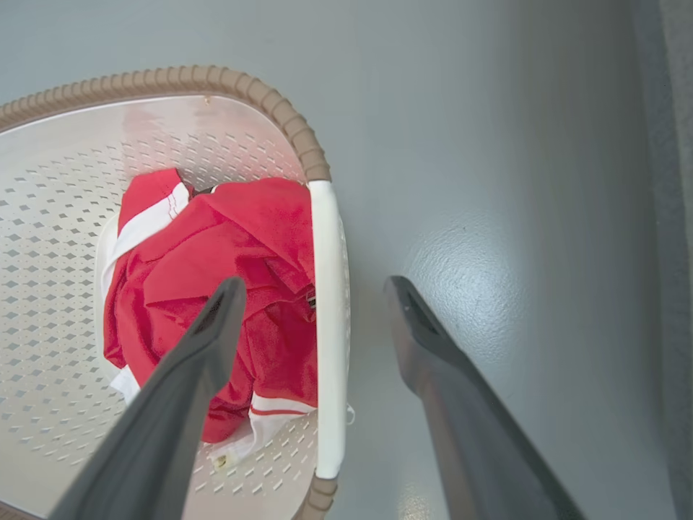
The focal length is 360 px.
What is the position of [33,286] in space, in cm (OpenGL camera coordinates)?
(-25.0, -2.1, -25.0)

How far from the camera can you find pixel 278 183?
0.23 metres

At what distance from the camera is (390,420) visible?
10.05 inches

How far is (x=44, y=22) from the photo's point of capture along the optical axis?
1.149ft

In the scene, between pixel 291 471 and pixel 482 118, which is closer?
pixel 291 471

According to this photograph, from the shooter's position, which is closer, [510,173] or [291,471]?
[291,471]

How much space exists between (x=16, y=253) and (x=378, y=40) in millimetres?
324

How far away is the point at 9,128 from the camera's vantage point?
175mm

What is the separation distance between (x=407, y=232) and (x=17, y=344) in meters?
0.31

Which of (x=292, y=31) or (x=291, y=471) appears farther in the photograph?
(x=292, y=31)

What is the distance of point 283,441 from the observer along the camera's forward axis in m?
0.22

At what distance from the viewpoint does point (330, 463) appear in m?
0.13

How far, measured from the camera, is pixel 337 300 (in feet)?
0.41

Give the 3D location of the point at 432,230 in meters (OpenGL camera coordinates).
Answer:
(0.059, 0.020, -0.258)

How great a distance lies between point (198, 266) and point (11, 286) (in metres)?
0.17

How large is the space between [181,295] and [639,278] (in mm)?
276

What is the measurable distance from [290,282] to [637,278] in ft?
0.69

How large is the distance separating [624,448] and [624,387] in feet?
0.12

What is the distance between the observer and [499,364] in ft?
0.80

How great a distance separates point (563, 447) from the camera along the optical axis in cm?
23.7

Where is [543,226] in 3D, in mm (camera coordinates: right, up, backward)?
(127, 22, -245)
